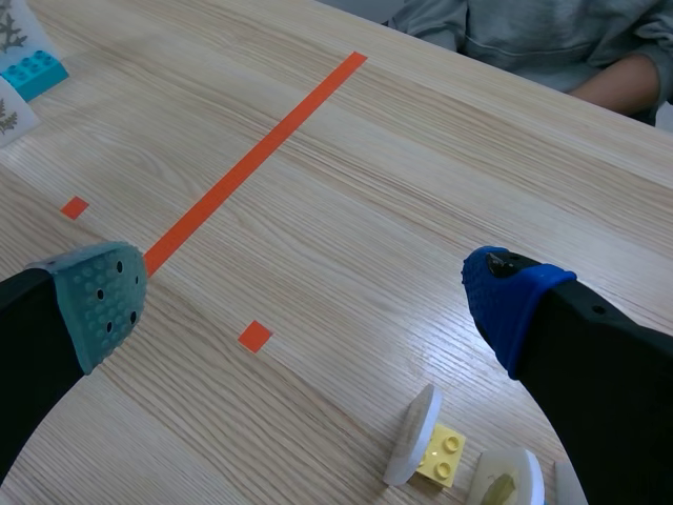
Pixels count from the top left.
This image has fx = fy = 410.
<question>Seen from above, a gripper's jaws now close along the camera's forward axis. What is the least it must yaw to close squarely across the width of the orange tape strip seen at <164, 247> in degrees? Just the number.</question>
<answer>55</answer>
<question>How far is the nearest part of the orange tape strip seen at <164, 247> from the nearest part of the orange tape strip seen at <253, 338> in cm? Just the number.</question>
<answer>9.7</answer>
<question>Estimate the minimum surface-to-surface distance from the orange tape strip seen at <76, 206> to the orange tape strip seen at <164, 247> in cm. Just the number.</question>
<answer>8.4</answer>
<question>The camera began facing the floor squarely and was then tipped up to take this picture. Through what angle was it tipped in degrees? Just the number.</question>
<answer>29</answer>
